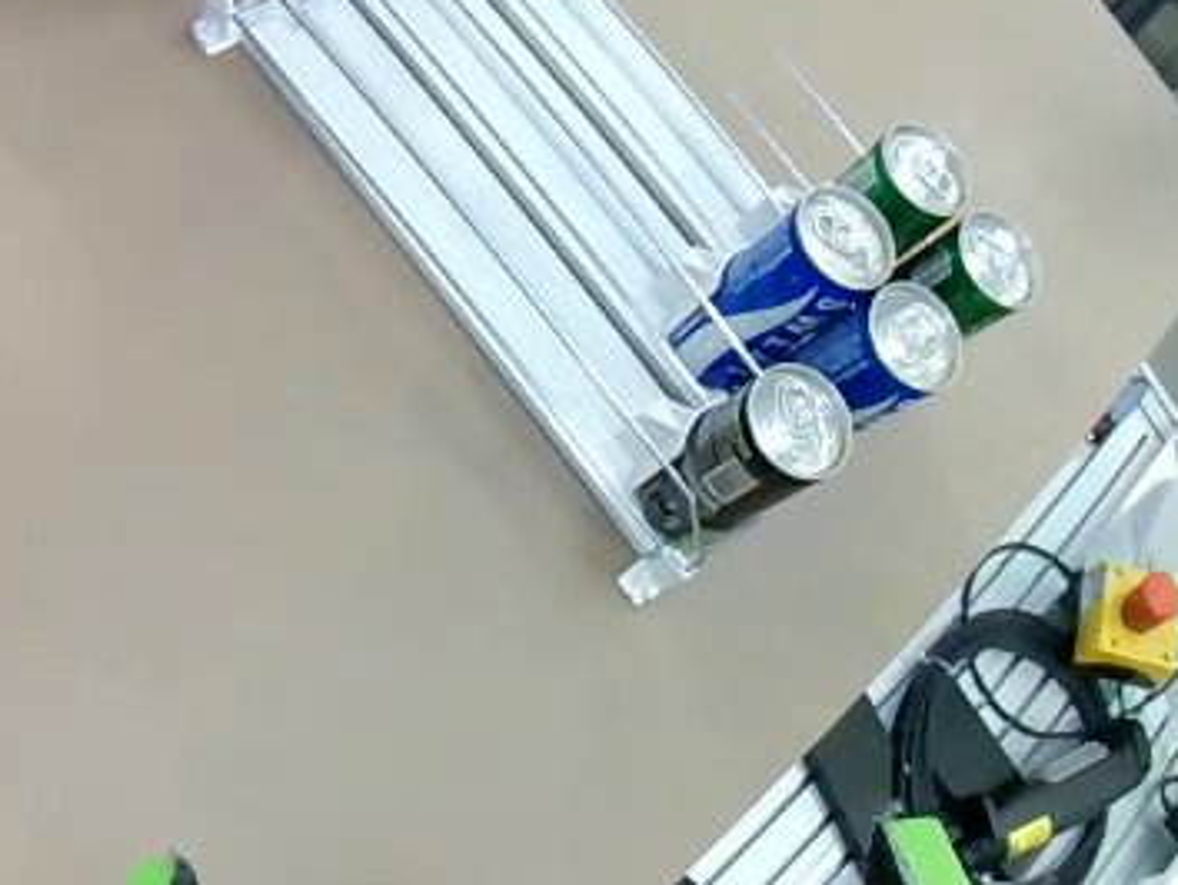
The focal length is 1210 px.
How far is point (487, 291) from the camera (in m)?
0.596
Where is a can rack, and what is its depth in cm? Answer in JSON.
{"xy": [524, 138], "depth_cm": 62.7}
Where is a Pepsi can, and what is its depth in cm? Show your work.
Pixel: (893, 354)
Edges: (857, 313), (917, 401)
Span in the image = sqrt((917 - 857)**2 + (401 - 313)**2) = 107 px
Physical span ~ 4.6 cm
Depth = focal length * physical span / span in the image = 1210 * 4.6 / 107 = 52.0 cm
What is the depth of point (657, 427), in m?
0.604
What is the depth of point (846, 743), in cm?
75.3
